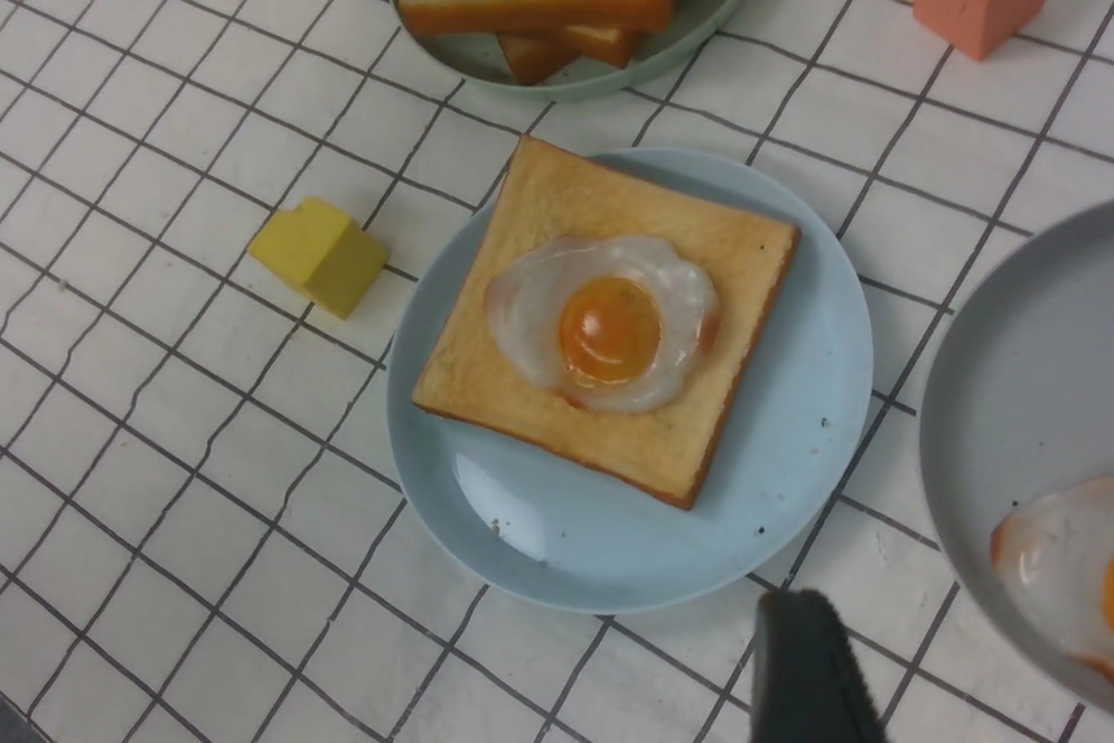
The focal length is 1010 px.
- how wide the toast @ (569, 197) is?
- 11.7 centimetres
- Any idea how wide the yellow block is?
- 5.0 centimetres
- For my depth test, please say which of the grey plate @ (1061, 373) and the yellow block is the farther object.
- The yellow block
